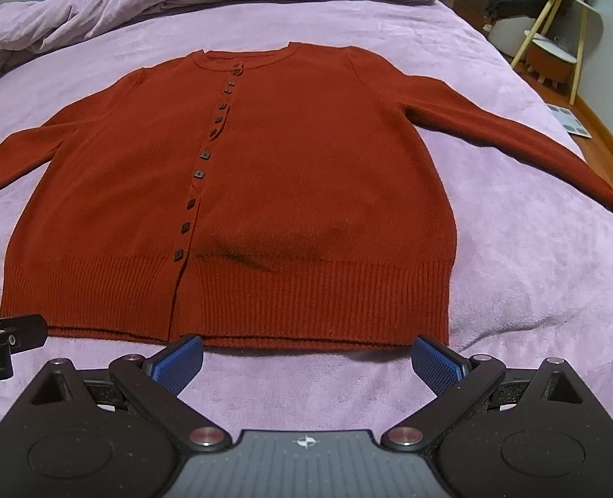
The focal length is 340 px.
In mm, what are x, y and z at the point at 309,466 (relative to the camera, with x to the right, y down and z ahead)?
(0, 37, 49)

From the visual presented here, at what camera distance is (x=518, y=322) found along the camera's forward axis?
9.30 inches

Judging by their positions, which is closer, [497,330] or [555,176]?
[497,330]

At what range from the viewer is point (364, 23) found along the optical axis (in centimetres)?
61.1

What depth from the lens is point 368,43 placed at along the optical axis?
1.772 ft

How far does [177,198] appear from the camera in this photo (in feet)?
0.98

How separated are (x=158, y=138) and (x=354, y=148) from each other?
22.2 cm

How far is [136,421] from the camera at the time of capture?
56 mm

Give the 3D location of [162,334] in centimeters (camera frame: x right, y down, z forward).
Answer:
(-11.2, 6.5, 23.9)

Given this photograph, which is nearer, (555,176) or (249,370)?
(249,370)

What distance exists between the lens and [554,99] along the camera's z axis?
149.7 centimetres

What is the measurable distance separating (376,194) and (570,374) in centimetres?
24.5

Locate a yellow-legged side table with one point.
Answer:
[581,51]

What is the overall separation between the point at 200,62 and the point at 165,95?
0.334 feet

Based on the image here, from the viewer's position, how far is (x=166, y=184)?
1.018ft

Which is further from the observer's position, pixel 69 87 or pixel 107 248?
pixel 69 87

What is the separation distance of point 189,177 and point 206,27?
1.621ft

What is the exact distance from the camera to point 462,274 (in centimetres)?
26.1
